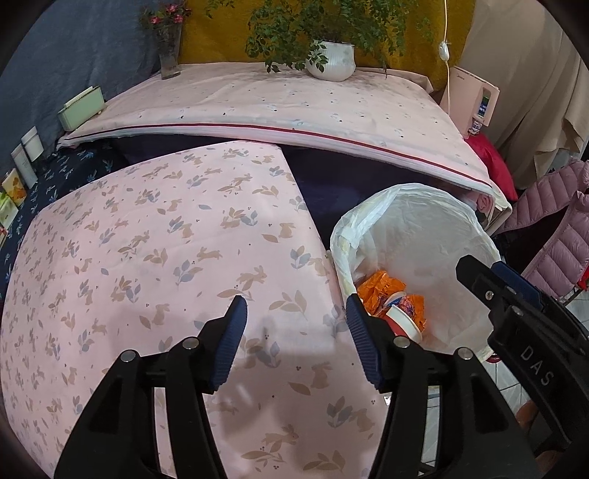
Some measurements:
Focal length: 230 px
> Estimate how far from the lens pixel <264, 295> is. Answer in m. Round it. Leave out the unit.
0.21
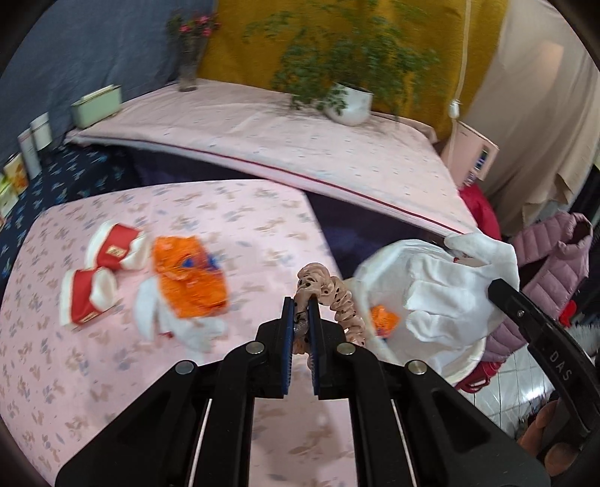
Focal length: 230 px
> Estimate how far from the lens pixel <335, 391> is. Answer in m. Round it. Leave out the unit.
0.07
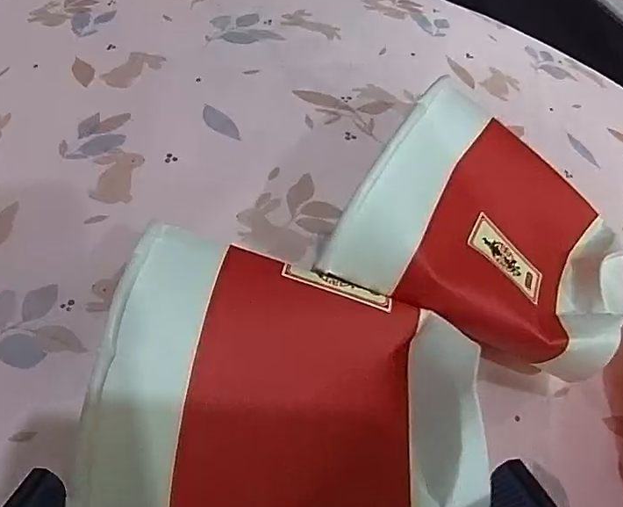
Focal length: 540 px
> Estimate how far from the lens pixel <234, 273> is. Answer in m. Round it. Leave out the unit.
0.12
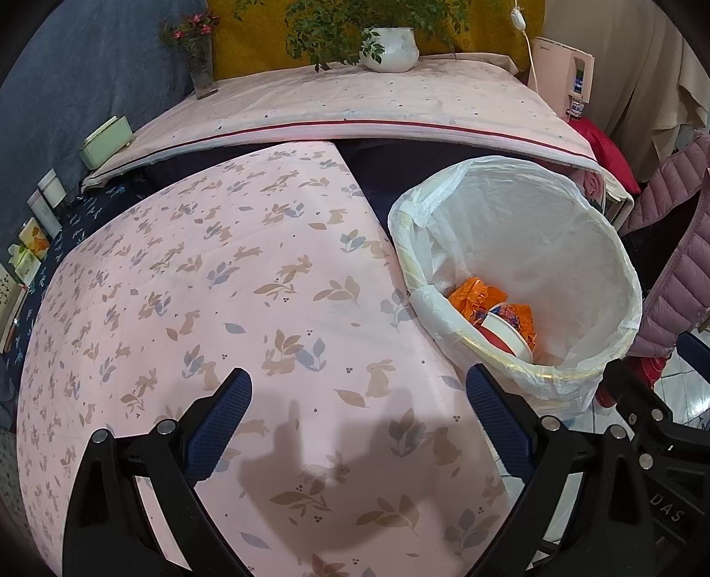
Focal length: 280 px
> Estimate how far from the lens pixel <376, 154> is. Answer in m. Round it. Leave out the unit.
0.51
